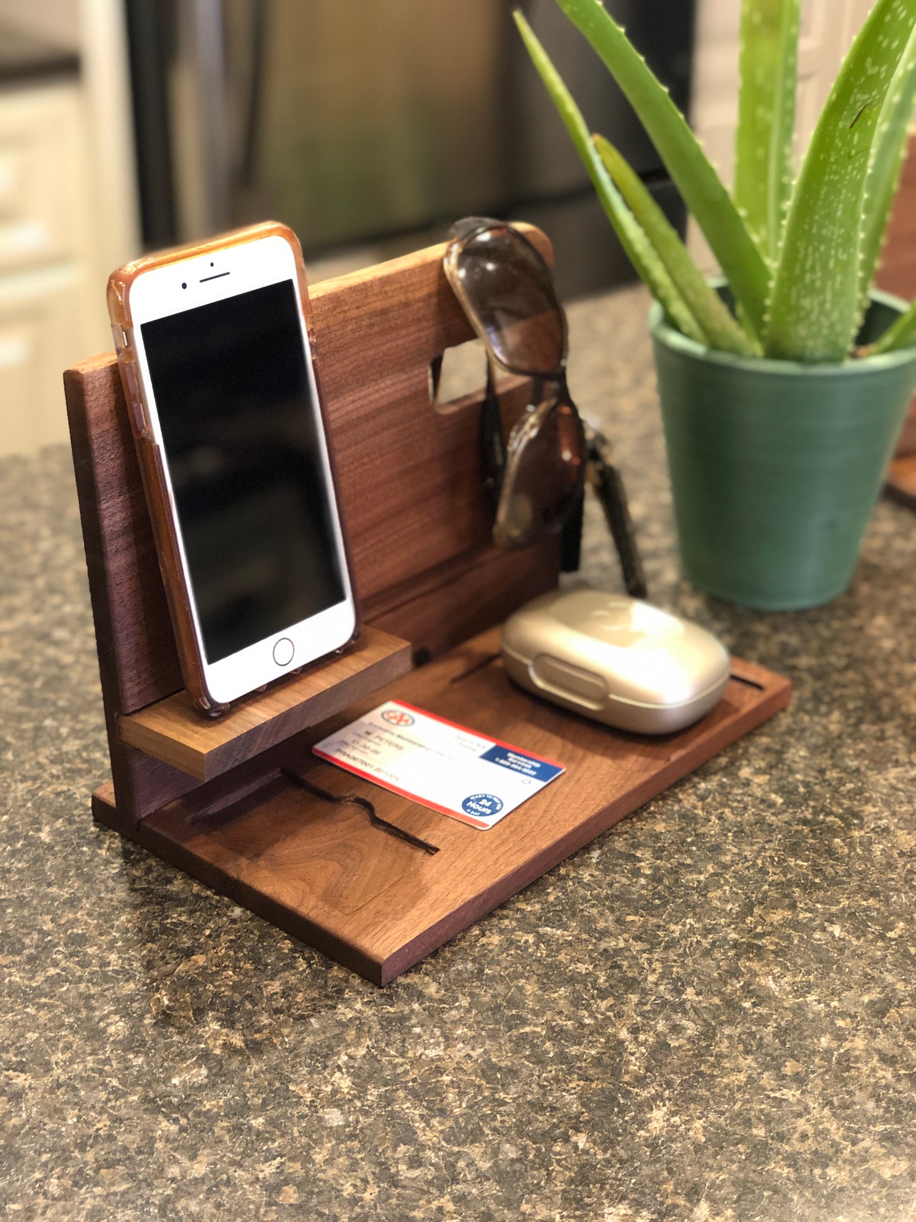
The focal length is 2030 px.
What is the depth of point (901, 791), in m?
0.68
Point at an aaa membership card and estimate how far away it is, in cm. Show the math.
Pixel: (437, 764)
Edge pixels: (330, 735), (540, 788)
Apparent size = √((540 − 330)² + (788 − 735)²) = 217 px
Actual size ≈ 7.1 cm
Depth = focal length × actual size ÷ apparent size = 2030 × 7.1 ÷ 217 = 66.4 cm
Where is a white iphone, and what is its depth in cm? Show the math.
Pixel: (234, 461)
Edge pixels: (205, 245), (267, 681)
Apparent size = √((267 − 205)² + (681 − 245)²) = 440 px
Actual size ≈ 13.5 cm
Depth = focal length × actual size ÷ apparent size = 2030 × 13.5 ÷ 440 = 62.3 cm
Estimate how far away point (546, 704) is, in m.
0.70
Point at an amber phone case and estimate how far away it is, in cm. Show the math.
Pixel: (155, 456)
Edge pixels: (192, 243), (203, 713)
Apparent size = √((203 − 192)² + (713 − 243)²) = 470 px
Actual size ≈ 13.9 cm
Depth = focal length × actual size ÷ apparent size = 2030 × 13.9 ÷ 470 = 60.0 cm
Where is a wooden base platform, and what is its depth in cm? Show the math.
Pixel: (396, 874)
Edge pixels: (191, 874), (786, 702)
Apparent size = √((786 − 191)² + (874 − 702)²) = 619 px
Actual size ≈ 19.5 cm
Depth = focal length × actual size ÷ apparent size = 2030 × 19.5 ÷ 619 = 63.9 cm
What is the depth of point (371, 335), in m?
0.67
